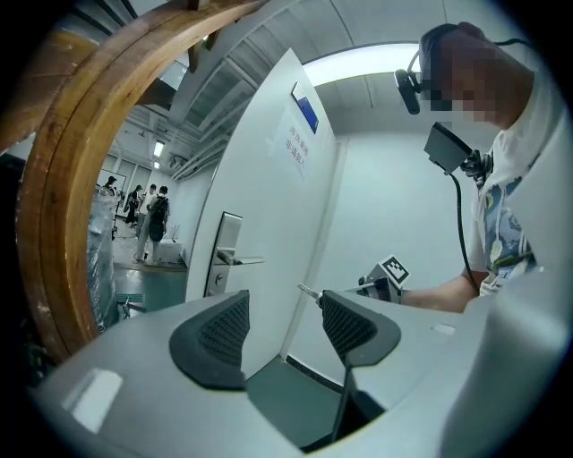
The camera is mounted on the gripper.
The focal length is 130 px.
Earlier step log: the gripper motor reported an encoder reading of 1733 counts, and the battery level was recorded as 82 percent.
1. Find the distance between the surface at column 215, row 198 and the camera. Tell me briefly.
Estimated at 32.6 cm.
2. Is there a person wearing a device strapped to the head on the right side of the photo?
Yes, a person on the right is wearing a device strapped to the head.
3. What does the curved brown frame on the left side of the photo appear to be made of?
It appears to be made of wood.
4. How much depth separates the lock plate at column 222, row 254 from the surface at column 196, row 114? Tell me briefly.
The surface at column 196, row 114 is 116.9 cm farther back.
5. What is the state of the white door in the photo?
Open
6. Between the surface at column 259, row 214 and the lock plate at column 222, row 254, how far is it? Tell me briefly.
Close to 18.5 cm.
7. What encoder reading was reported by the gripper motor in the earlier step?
1733 counts
